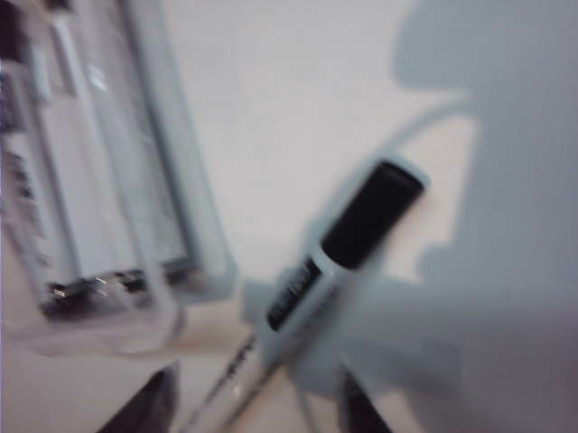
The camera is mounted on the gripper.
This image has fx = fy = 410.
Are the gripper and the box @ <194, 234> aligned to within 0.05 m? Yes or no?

Yes.

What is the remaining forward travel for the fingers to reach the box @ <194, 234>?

Roughly 74 mm.

